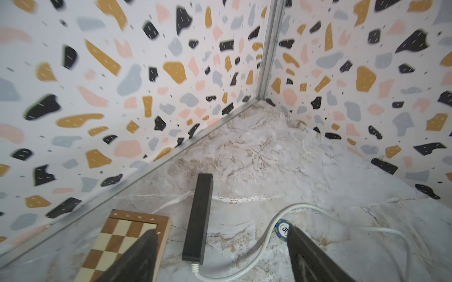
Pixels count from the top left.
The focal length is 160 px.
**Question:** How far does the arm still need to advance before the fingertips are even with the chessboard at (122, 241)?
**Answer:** Approx. 122 mm

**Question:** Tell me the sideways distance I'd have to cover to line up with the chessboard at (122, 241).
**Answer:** 183 mm to the left

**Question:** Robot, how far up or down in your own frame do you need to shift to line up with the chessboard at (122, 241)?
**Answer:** 187 mm down

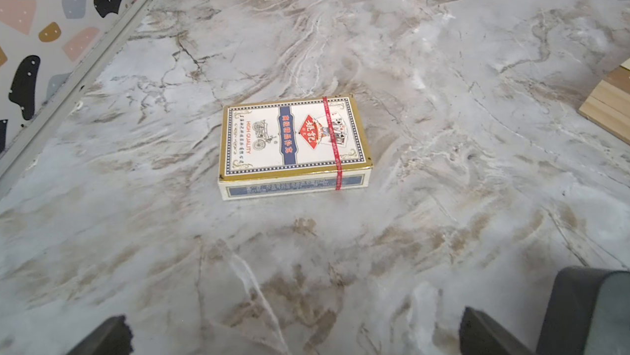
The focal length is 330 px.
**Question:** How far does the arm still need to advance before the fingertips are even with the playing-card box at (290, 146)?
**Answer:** Approx. 119 mm

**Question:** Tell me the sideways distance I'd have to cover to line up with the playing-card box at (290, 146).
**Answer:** 4 mm to the left

